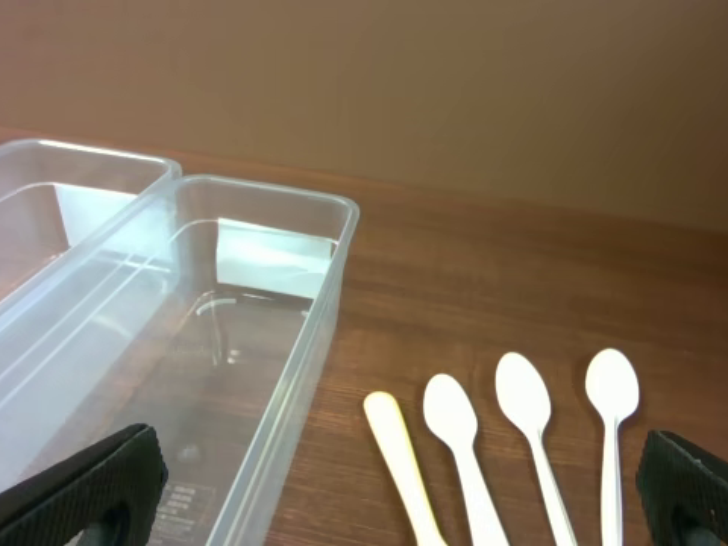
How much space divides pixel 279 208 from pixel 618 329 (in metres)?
0.298

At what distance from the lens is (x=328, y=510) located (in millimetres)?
261

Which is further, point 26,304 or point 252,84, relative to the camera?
point 252,84

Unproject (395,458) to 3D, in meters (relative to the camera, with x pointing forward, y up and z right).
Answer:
(0.287, -0.109, 0.019)

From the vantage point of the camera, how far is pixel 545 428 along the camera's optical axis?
1.033 ft

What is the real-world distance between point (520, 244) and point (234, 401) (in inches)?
13.18

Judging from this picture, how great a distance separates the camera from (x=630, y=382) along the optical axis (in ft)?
1.135

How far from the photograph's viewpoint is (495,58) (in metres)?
0.530

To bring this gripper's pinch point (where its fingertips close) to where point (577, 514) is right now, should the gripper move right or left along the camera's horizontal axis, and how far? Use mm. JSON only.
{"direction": "right", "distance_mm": 113}

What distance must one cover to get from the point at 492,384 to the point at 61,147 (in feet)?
1.173

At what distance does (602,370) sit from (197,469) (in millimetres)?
283

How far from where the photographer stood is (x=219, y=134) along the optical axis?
0.635 meters

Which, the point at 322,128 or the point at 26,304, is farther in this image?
the point at 322,128

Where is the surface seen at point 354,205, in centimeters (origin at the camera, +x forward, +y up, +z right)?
(33.5, 4.6, -0.6)

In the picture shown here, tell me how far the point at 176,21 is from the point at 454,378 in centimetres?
50.2

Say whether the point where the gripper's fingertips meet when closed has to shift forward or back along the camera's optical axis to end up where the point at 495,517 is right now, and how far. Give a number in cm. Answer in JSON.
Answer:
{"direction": "forward", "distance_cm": 16.6}

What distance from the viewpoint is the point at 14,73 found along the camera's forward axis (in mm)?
634

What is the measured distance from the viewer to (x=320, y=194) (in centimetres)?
34.4

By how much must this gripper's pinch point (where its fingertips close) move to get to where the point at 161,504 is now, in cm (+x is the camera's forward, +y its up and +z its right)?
(16.4, -8.4, -11.0)

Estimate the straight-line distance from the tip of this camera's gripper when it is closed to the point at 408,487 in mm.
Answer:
198

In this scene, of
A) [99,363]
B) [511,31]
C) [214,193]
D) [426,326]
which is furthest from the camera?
[511,31]

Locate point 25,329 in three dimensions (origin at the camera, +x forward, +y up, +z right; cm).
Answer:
(25.9, -2.9, -17.0)

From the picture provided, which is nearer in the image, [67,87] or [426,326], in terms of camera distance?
[426,326]

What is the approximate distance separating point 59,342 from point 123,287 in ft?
0.166

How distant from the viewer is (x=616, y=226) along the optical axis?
0.572m

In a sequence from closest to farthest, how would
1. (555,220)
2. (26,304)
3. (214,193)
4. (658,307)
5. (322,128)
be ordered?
1. (26,304)
2. (214,193)
3. (658,307)
4. (555,220)
5. (322,128)

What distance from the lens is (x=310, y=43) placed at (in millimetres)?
555
